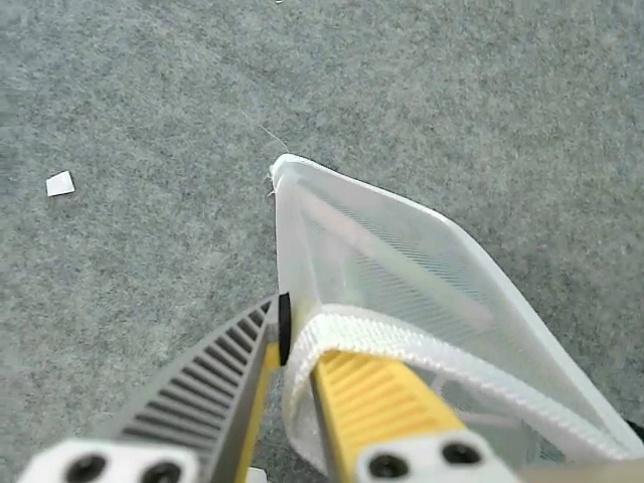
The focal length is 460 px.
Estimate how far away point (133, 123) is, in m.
0.284
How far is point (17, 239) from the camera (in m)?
0.268
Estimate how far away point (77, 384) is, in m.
0.265
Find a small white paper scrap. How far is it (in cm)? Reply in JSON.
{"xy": [60, 182], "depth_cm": 27.4}
